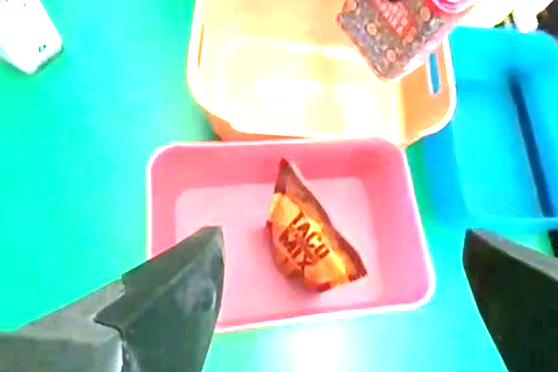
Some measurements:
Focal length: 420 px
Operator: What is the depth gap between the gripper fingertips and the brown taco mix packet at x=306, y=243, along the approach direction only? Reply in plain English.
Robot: Roughly 145 millimeters ahead of the tips.
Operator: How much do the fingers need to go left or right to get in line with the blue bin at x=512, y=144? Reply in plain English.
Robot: 197 millimeters right, approximately.
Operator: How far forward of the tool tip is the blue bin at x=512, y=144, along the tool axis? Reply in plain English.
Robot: Approximately 307 millimeters.
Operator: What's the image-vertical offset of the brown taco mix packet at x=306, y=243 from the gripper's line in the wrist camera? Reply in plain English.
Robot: Around 85 millimeters down, I think.
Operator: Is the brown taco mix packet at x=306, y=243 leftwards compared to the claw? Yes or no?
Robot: yes
